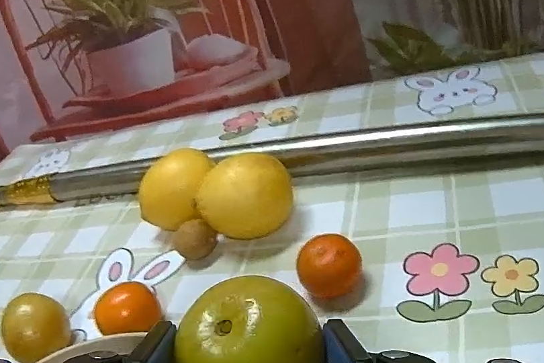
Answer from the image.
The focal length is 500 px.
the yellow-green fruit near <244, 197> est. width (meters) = 0.060
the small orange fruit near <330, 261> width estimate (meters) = 0.034
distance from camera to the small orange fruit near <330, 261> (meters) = 0.256
